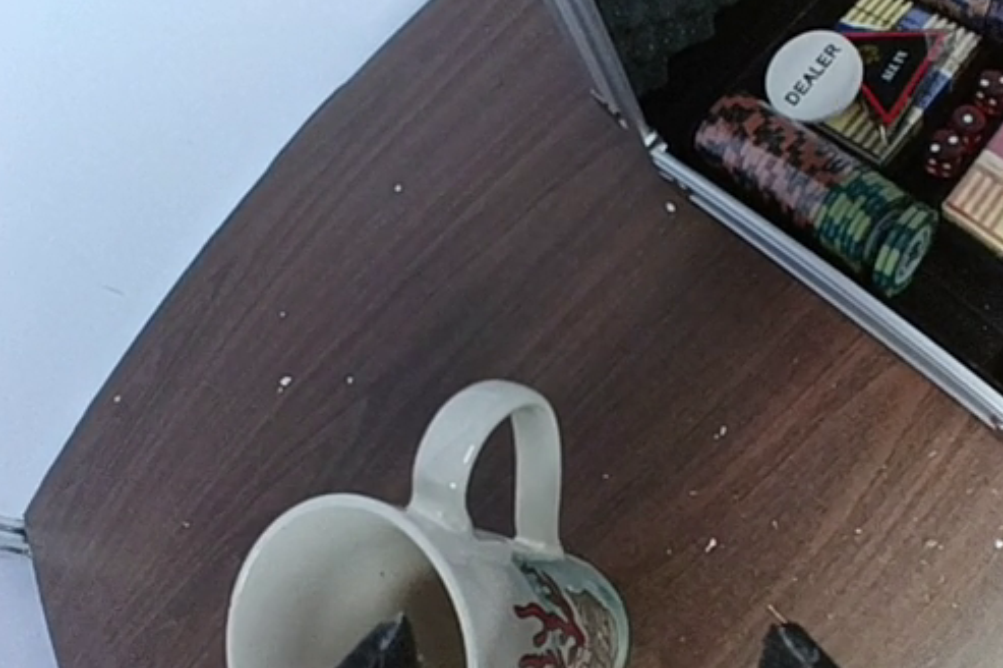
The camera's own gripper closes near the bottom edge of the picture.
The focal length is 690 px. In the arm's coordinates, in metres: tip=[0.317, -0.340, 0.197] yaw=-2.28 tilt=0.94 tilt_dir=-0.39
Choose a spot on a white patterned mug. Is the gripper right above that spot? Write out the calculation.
White patterned mug: at (542, 632)
Where the gripper would land: (761, 625)
Offset right in the image ≈ -0.050 m
Offset up in the image ≈ 0.002 m
Image right, in the arm's axes = (cos(yaw), sin(yaw)) = (cos(-2.28), sin(-2.28)) = (-0.651, -0.759)
Image up, in the arm's axes = (-sin(yaw), cos(yaw)) = (0.759, -0.651)
Move = offset right × image right + offset up × image up = -0.050 × (-0.651, -0.759) + 0.002 × (0.759, -0.651) = (0.034, 0.037) m
Target = tip + move = (0.317, -0.340) + (0.034, 0.037) = (0.351, -0.303) m
Distance to move = √(0.034² + 0.037²) = 0.050 m
Lined up (within 0.02 m)? 0.050 ≥ 0.02, so no
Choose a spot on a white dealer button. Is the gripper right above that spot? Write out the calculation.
White dealer button: at (812, 76)
Where the gripper would land: (761, 625)
Offset right in the image ≈ 0.052 m
Offset up in the image ≈ 0.225 m
Image right, in the arm's axes = (cos(yaw), sin(yaw)) = (cos(-2.28), sin(-2.28)) = (-0.651, -0.759)
Image up, in the arm's axes = (-sin(yaw), cos(yaw)) = (0.759, -0.651)
Move = offset right × image right + offset up × image up = 0.052 × (-0.651, -0.759) + 0.225 × (0.759, -0.651) = (0.137, -0.186) m
Target = tip + move = (0.317, -0.340) + (0.137, -0.186) = (0.454, -0.526) m
Distance to move = √(0.137² + (-0.186)²) = 0.231 m
Lined up (within 0.02 m)? 0.231 ≥ 0.02, so no
